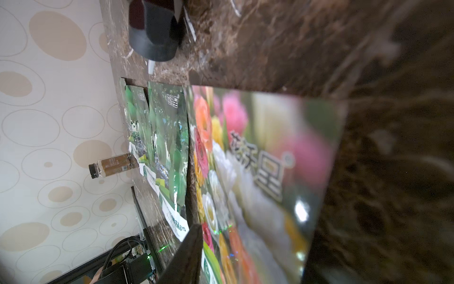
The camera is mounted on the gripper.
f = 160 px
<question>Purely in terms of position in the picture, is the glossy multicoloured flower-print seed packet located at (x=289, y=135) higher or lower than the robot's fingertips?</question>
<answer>higher</answer>
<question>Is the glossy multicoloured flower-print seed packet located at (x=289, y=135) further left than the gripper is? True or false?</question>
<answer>false</answer>
